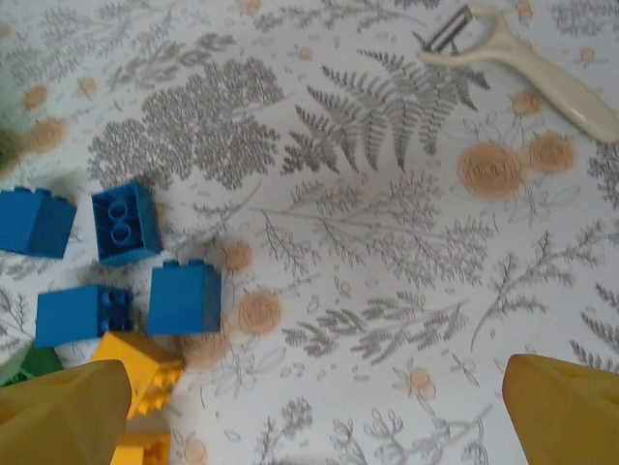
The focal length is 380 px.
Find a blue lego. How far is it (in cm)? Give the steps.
Position in the image: (184, 298)
Opposite edges: (150, 297), (220, 297)
Apparent size = 220 - 150 = 70 px
True size ≈ 4.0 cm
Distance = focal length · true size / apparent size = 380 · 4.0 / 70 = 21.7 cm
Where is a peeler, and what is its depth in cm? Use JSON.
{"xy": [522, 58], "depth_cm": 24.7}
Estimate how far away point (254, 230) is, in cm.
25.3
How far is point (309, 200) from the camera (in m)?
0.255
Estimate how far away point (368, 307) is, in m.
0.233
